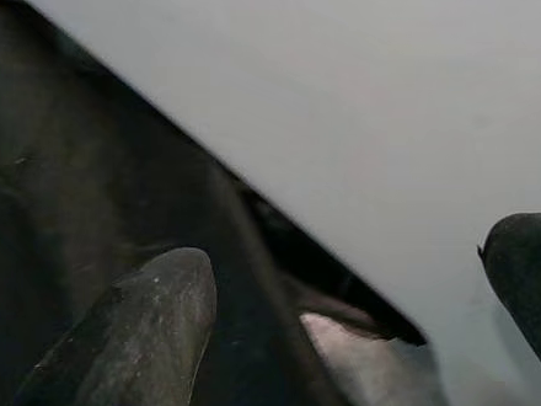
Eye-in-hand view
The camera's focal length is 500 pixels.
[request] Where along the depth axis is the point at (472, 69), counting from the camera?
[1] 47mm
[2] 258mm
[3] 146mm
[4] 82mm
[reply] 3
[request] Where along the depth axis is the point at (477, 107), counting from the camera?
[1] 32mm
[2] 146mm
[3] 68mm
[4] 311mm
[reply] 2
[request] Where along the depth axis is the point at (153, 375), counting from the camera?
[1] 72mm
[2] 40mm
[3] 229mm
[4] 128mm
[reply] 1
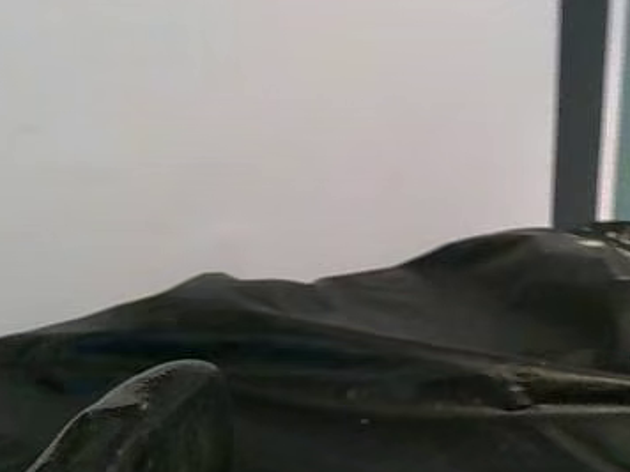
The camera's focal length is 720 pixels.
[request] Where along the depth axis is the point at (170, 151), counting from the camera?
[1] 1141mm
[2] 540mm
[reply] 2
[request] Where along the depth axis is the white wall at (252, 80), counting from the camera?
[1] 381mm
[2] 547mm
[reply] 2
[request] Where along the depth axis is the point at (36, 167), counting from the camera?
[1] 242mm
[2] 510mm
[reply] 2
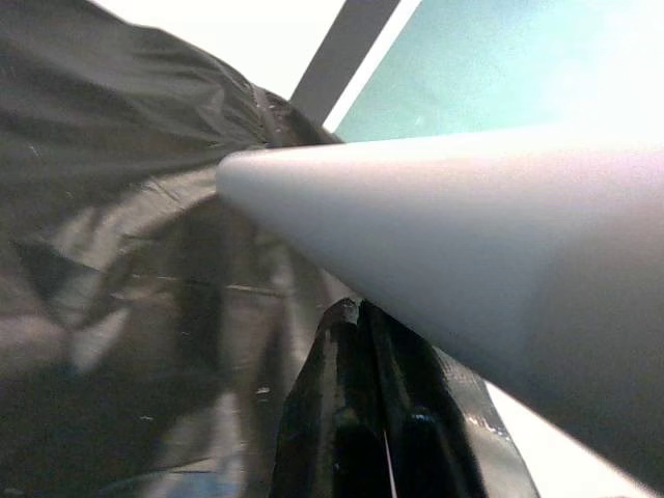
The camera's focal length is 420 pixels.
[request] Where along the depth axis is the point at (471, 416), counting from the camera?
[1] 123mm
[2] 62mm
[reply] 2
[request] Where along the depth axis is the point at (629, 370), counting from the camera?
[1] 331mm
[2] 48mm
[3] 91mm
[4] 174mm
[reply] 2
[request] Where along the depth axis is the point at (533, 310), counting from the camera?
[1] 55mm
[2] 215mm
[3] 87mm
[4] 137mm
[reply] 1
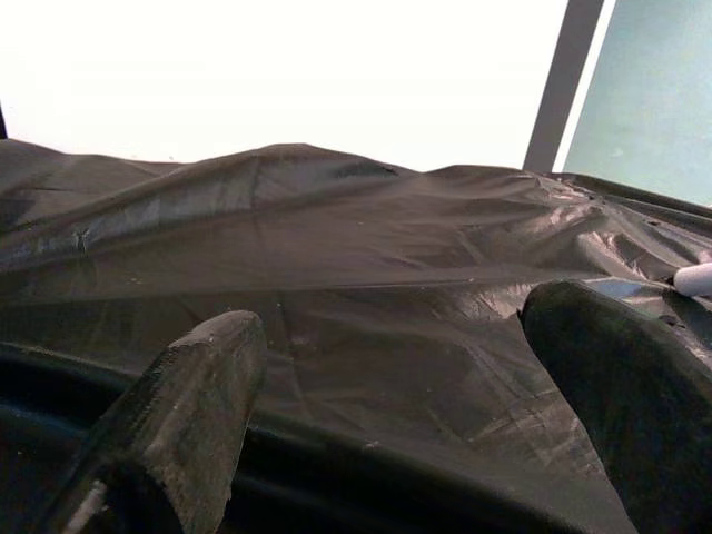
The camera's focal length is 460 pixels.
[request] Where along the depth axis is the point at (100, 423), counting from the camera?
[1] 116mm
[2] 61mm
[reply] 2
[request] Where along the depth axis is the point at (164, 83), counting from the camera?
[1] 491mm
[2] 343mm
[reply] 1
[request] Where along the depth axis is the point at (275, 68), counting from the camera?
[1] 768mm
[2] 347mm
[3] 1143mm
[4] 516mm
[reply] 4
